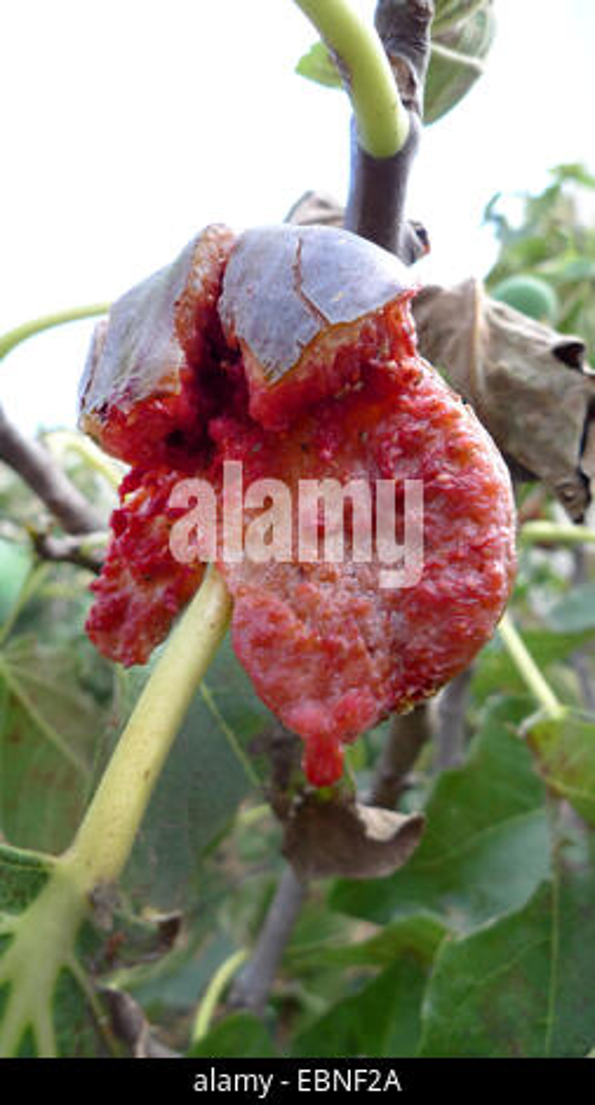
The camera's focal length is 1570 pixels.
Of the green stem located at x=146, y=741 and the twig located at x=269, y=946, the one sitting further away is the twig.
The ripe split fig located at x=297, y=419 is at a depth of 191 millimetres.
The ripe split fig located at x=297, y=419 is roughly 48 millimetres across.
The green stem located at x=146, y=741 has a width of 5 millimetres.
